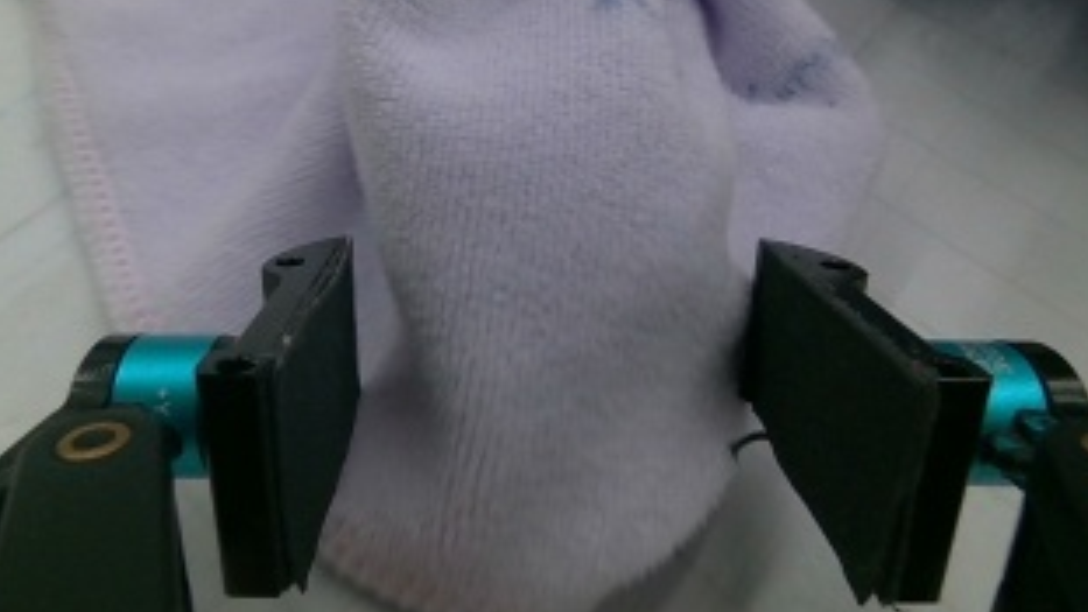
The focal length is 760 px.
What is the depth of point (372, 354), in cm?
9.4
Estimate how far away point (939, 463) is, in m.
0.066
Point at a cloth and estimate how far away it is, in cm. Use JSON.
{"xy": [477, 57], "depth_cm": 8.6}
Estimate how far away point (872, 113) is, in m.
0.117
